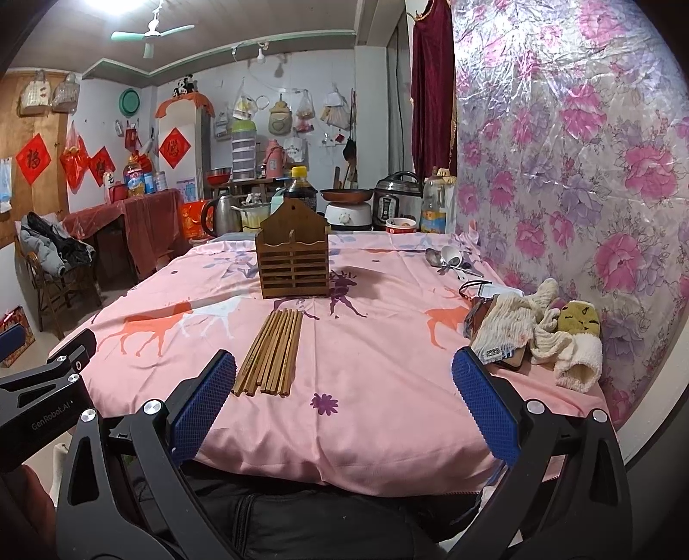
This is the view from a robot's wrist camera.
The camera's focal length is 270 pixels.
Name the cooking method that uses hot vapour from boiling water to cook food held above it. Steaming
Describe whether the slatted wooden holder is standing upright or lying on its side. The slatted wooden holder is standing upright.
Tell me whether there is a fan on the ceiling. Yes, there is a ceiling fan.
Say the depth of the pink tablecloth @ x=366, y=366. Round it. 35 centimetres.
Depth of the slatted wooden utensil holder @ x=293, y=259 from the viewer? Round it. 52 centimetres.
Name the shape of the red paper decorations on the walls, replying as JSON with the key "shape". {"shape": "diamond"}
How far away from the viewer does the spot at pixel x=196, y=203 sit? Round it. 207 centimetres.
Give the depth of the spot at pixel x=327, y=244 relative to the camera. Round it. 52 centimetres.
